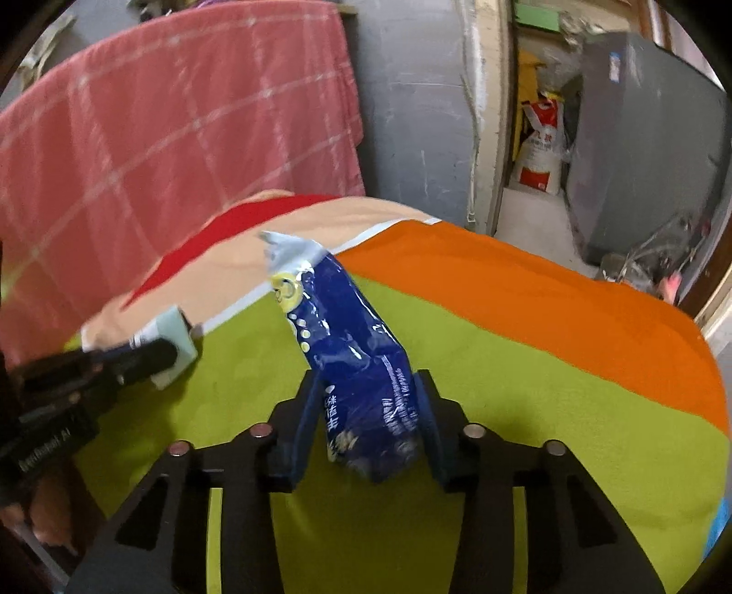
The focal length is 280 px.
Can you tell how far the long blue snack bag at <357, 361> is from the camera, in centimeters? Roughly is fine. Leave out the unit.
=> 12
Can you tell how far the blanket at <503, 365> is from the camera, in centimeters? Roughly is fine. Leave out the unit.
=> 11
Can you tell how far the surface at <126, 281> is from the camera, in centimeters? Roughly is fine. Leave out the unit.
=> 21
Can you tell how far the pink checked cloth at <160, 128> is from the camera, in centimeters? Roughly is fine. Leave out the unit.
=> 17
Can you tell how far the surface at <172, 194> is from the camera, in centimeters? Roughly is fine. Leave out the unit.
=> 22
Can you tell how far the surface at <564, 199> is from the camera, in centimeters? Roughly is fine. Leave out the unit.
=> 101
